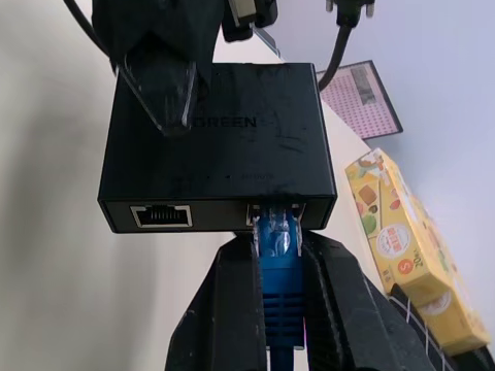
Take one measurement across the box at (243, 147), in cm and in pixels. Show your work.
Physical size ~ 5.9 cm
Endpoints: (106, 149), (328, 146)
Size in pixels = sqrt((328 - 106)**2 + (149 - 146)**2) = 222 px
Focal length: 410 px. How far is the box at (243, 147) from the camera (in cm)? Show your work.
Depth = focal length * physical size / size in pixels = 410 * 5.9 / 222 = 10.9 cm
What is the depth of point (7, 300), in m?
0.172
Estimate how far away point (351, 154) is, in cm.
69.0
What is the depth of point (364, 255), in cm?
51.2
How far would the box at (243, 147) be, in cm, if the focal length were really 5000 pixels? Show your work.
Depth = focal length * physical size / size in pixels = 5000 * 5.9 / 222 = 132.9 cm
